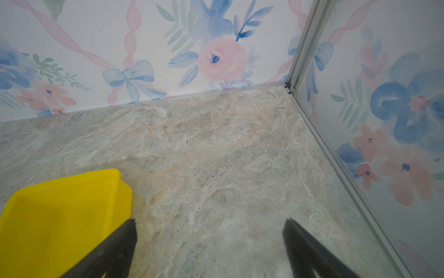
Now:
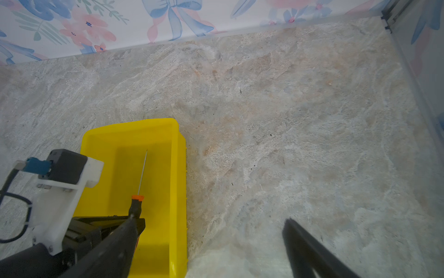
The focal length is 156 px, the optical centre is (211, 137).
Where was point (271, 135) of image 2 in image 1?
[213, 177]
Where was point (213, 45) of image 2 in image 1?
[165, 107]
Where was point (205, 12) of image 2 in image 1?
[157, 83]
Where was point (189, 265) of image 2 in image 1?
out of view
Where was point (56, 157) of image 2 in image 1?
moved
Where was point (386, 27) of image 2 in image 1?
[288, 92]
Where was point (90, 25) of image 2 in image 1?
[50, 92]
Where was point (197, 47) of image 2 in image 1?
[152, 108]
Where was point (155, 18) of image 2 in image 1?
[114, 87]
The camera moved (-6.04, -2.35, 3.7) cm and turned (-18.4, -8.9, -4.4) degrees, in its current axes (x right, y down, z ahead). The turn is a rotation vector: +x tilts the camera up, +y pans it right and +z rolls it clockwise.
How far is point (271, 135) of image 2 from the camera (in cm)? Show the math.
In image 1: (213, 177)
Lens distortion: small
Without the rotation = (213, 177) rotated by (18.4, 8.9, 4.4) degrees = (236, 127)
Parallax in x = 236 - 271 = -35 px
Pixels from centre = 236 - 211 = 25 px
Depth = (focal length · move right - pixels from centre · move ahead) / parallax = (156 · (-6.04) - 25 · 3.7) / (-35) = (-942.24 - 92.5) / (-35) = -1034.74 / (-35) = 29.6 cm
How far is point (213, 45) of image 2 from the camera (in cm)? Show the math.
In image 1: (165, 107)
Lens distortion: small, but non-square pixels can throw off triangulation
Depth ≈ 39.8 cm
